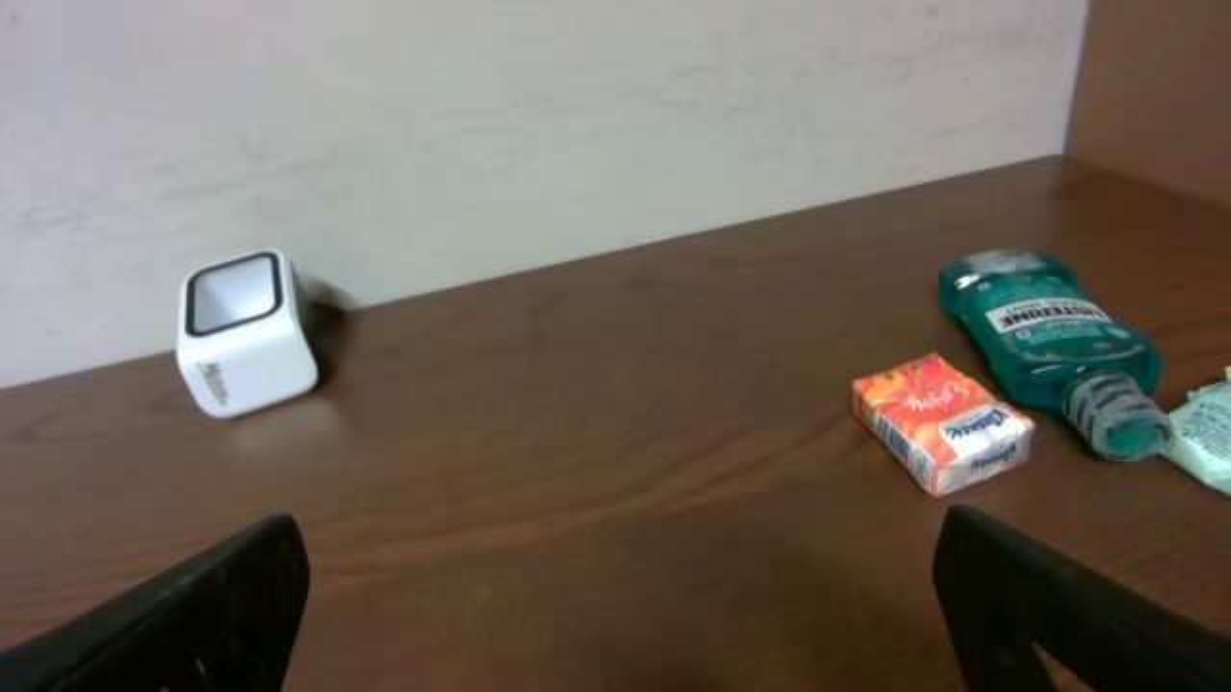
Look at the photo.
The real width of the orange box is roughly 2.9 inches.
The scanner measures 3.5 inches across.
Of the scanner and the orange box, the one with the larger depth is the scanner.
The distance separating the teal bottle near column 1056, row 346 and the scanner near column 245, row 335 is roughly 20.0 inches.
